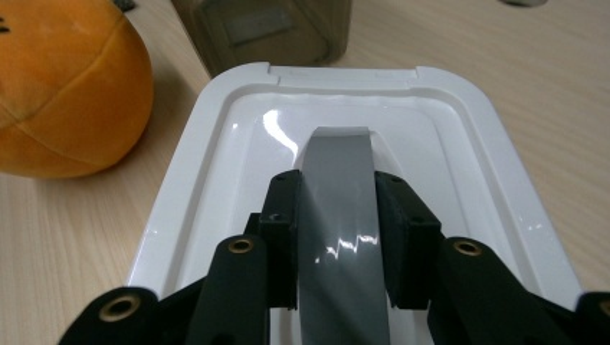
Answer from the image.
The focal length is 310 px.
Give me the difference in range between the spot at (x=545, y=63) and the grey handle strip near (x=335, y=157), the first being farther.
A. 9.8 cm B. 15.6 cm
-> B. 15.6 cm
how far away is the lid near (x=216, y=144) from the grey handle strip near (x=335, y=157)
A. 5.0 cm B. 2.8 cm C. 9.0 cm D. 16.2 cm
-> C. 9.0 cm
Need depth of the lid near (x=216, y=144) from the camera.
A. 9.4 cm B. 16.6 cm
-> B. 16.6 cm
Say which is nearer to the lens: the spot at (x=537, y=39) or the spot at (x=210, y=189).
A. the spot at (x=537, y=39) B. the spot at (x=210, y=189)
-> B. the spot at (x=210, y=189)
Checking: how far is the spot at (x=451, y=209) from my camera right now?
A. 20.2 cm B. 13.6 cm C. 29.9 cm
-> B. 13.6 cm
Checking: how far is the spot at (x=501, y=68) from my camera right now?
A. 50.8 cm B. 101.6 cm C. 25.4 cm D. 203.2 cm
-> C. 25.4 cm
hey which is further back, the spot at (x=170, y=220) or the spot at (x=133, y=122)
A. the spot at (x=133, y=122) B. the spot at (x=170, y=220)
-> A. the spot at (x=133, y=122)
